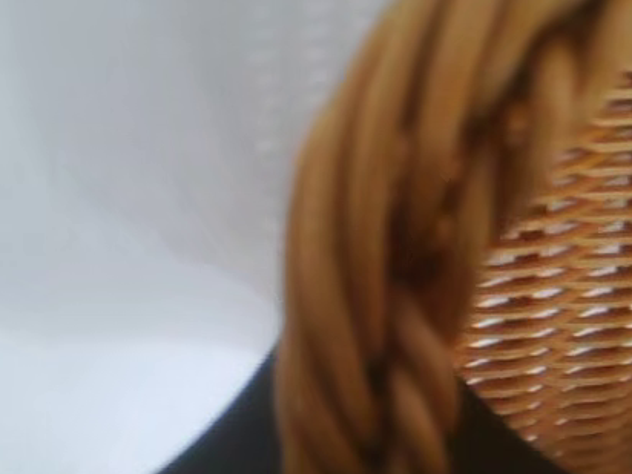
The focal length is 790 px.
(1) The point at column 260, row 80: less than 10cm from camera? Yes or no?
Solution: no
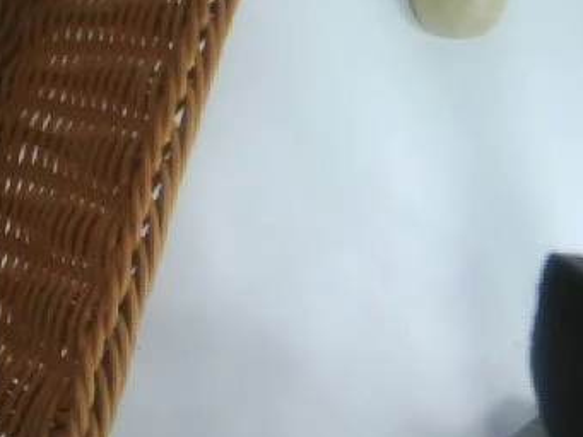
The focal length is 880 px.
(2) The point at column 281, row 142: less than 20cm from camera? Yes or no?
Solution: no
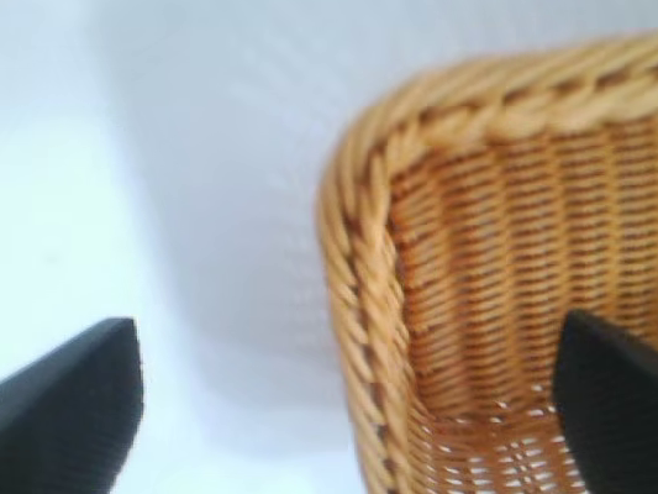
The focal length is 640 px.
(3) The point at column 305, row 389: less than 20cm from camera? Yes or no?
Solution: no
